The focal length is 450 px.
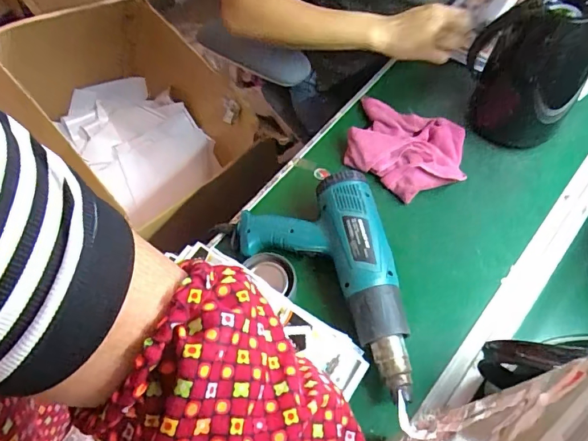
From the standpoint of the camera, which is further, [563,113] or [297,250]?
[563,113]

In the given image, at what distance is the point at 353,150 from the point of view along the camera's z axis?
650 mm

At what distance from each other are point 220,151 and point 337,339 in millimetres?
906

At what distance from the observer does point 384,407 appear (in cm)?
50.7

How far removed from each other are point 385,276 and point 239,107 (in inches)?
30.46

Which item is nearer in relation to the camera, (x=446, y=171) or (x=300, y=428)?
(x=300, y=428)

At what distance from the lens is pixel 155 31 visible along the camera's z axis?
128.0 cm

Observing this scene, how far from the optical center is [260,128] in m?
1.164

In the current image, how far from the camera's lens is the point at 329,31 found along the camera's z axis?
0.650 meters

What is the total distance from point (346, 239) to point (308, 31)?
338 millimetres

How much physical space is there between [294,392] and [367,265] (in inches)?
11.92

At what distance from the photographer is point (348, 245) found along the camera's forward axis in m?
0.538

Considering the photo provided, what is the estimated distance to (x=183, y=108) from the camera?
4.374 feet

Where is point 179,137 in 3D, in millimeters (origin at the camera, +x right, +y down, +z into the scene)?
(-341, -247, 1336)

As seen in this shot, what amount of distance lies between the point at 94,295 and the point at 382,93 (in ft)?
2.224

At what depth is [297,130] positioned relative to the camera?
43.94 inches

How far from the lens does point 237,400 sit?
205 mm

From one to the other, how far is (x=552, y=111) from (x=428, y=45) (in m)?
0.204

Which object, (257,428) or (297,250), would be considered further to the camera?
(297,250)

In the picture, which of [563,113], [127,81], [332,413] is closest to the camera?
[332,413]

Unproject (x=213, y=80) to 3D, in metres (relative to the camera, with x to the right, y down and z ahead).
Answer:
(-0.215, -0.377, 1.201)

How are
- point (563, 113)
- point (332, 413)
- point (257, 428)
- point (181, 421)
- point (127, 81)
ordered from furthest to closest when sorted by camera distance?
point (127, 81) > point (563, 113) > point (332, 413) > point (257, 428) > point (181, 421)

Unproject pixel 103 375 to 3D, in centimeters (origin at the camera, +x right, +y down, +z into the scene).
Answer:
(-8.3, 6.8, 19.5)
